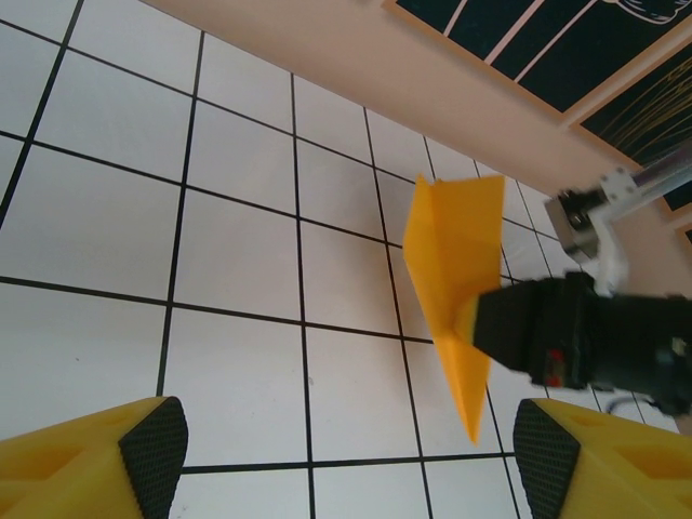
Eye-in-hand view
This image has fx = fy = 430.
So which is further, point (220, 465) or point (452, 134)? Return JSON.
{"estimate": "point (452, 134)"}
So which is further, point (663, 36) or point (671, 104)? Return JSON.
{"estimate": "point (671, 104)"}
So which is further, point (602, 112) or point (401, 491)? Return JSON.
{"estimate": "point (602, 112)"}
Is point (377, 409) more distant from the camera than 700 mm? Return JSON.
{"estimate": false}
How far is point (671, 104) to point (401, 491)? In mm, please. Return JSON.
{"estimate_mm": 658}
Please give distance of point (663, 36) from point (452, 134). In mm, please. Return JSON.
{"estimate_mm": 266}
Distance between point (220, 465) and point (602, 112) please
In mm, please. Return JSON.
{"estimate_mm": 663}
